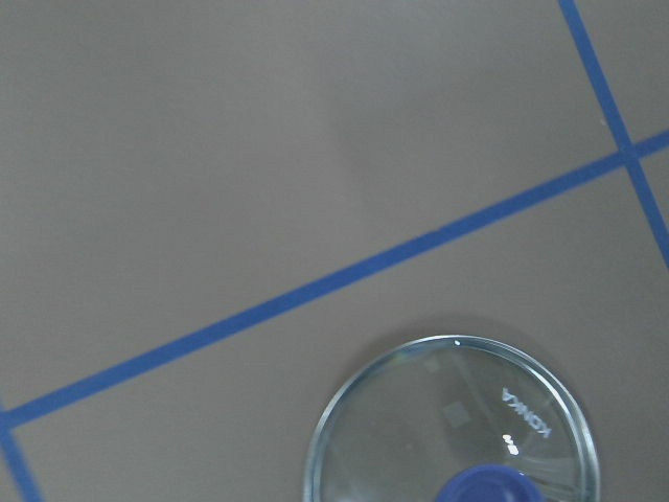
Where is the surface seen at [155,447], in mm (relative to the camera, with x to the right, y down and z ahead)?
(-103, 111, 278)

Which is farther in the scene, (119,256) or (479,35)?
(479,35)

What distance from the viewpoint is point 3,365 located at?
0.272m

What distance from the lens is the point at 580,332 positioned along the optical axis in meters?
0.303

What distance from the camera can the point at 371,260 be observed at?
0.959 feet

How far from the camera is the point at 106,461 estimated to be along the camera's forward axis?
10.84 inches

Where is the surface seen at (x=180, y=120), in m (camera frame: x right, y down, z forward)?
(-0.090, -0.078, 0.284)

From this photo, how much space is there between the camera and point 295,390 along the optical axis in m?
0.286

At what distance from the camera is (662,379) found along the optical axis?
30.7 centimetres

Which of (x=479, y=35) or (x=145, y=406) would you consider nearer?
(x=145, y=406)

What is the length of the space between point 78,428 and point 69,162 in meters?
0.151

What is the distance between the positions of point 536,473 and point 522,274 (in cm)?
12.1

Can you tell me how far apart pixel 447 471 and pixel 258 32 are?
0.287m

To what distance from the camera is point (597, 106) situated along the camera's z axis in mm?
309

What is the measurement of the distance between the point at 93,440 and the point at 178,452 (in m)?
0.048

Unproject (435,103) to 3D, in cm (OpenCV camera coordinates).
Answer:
(6.2, -9.3, 29.9)

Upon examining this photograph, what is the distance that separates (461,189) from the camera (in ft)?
0.982

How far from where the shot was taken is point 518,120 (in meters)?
0.304

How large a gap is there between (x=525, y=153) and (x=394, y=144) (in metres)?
0.083

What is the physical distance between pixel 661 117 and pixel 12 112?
0.398 meters
